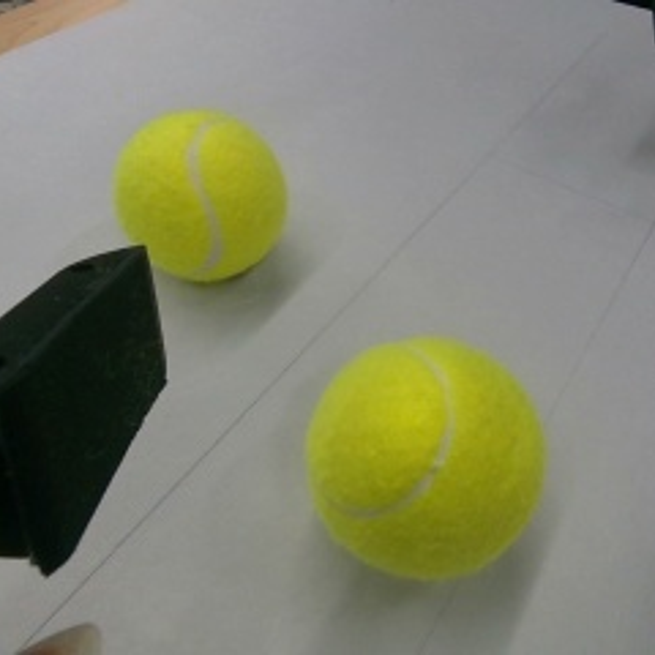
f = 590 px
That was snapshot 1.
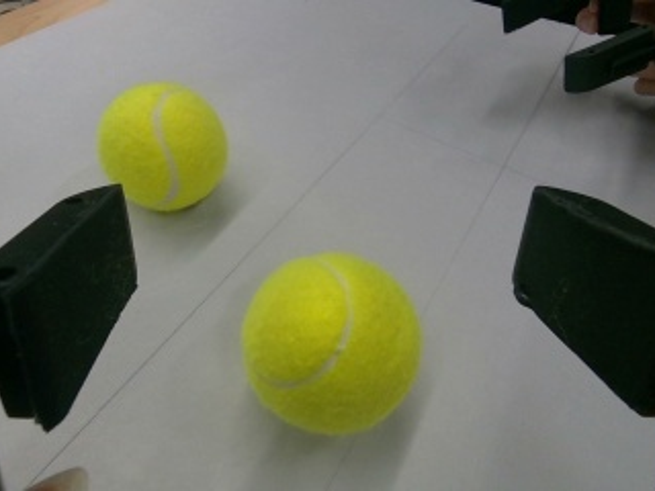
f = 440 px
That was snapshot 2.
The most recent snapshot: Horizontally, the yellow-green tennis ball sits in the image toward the left.
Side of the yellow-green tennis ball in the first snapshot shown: left.
